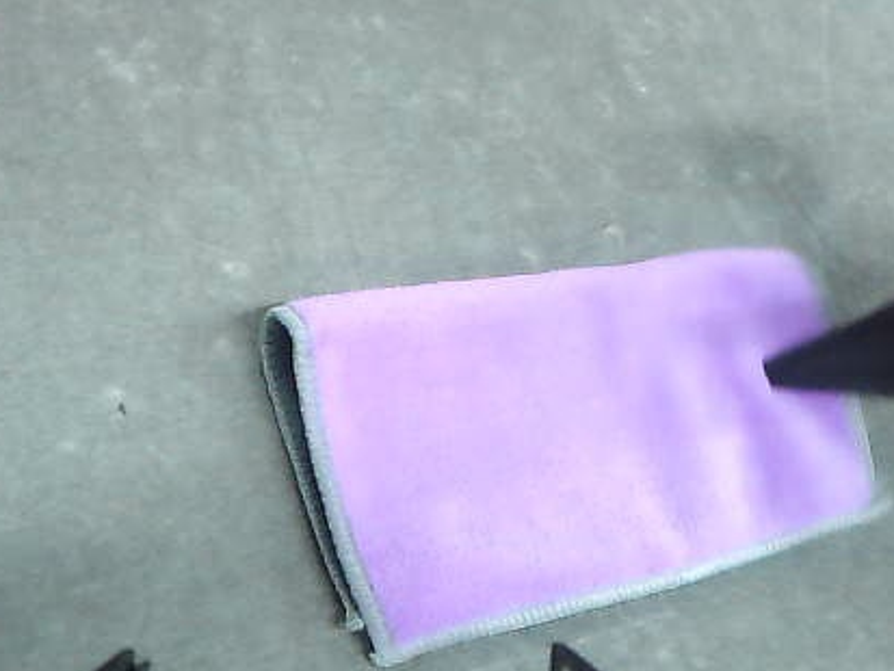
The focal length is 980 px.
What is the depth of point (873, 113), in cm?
53.8
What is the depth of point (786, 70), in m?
0.525
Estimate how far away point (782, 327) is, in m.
0.428
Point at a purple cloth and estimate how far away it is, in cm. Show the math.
Position in the image: (540, 446)
Edge pixels: (529, 275), (618, 598)
Span in the image = √((618 - 529)² + (598 - 275)²) = 335 px
Physical span ≈ 12.7 cm
Depth = focal length · physical span / span in the image = 980 · 12.7 / 335 = 37.2 cm
